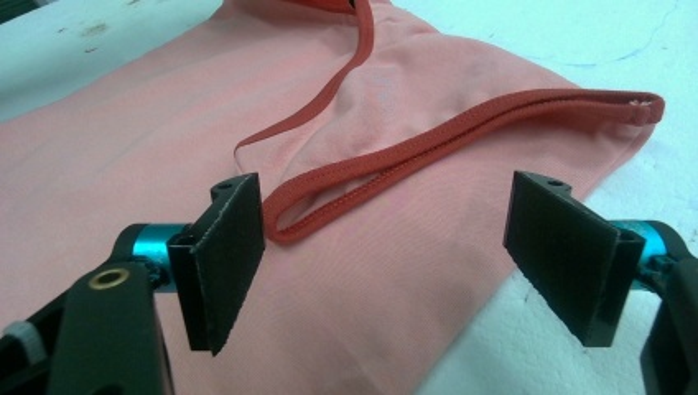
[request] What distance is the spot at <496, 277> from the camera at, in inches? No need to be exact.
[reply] 5
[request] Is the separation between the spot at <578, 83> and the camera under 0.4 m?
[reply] Yes.
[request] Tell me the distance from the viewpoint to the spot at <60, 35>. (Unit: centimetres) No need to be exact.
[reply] 37
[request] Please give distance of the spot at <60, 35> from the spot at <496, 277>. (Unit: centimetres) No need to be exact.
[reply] 47
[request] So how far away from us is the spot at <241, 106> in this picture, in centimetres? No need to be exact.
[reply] 22
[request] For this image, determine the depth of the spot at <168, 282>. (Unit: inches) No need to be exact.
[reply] 3
